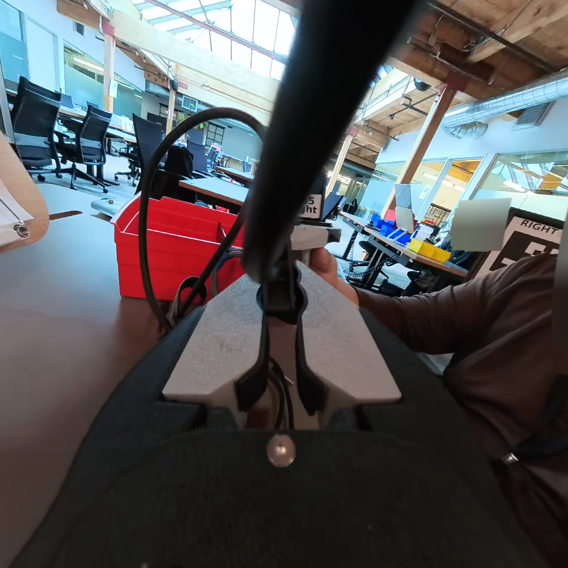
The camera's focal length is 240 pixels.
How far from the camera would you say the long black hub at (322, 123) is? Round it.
~4 cm

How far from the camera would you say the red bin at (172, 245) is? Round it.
~29 cm

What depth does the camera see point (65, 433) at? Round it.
~17 cm

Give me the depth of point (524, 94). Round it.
~277 cm

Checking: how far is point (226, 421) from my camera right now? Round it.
~6 cm

